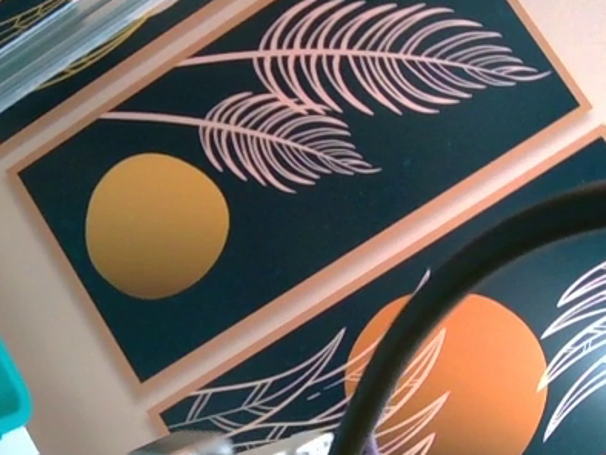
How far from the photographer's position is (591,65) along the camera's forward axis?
71.5 centimetres

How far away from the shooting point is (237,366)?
71.1 cm

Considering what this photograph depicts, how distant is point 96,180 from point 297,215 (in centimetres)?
25.4

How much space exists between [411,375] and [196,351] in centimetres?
25.5

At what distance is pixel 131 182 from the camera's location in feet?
2.454

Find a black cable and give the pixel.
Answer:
[408,325]

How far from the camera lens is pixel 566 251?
27.27 inches

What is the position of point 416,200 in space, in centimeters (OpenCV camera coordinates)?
(13.1, -3.0, 71.6)

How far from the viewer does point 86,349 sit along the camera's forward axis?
72.5 cm

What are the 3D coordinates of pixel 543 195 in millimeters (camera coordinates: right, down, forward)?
(274, -35, 702)

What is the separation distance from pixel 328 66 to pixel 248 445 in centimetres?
45.8

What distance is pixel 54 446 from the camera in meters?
0.704

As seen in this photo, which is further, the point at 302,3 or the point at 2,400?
the point at 302,3

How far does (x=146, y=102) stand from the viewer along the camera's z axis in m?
0.758

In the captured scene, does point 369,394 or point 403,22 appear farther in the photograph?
point 403,22

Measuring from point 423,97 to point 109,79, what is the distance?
383 millimetres

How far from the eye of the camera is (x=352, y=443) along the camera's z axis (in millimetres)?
66

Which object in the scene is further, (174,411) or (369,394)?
(174,411)
